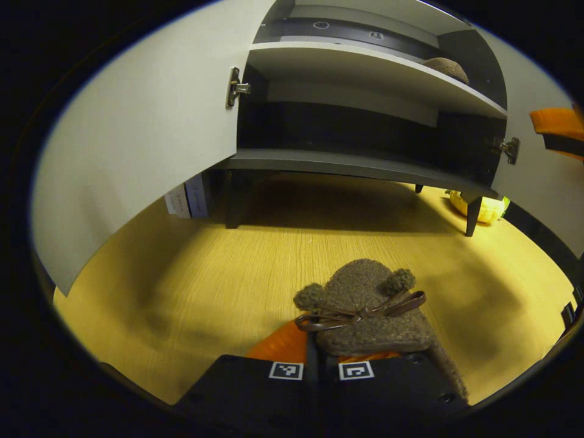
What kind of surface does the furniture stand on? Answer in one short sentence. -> It stands on a light, wood-look floor.
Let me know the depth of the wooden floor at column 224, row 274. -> Roughly 8.3 in from the viewpoint.
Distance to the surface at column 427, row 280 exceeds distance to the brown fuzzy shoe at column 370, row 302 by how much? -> Something like 3.5 in.
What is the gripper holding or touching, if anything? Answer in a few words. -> A fuzzy brown item with a bow
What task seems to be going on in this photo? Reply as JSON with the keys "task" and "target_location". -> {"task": "putting a fuzzy brown item away", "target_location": "open cabinet"}
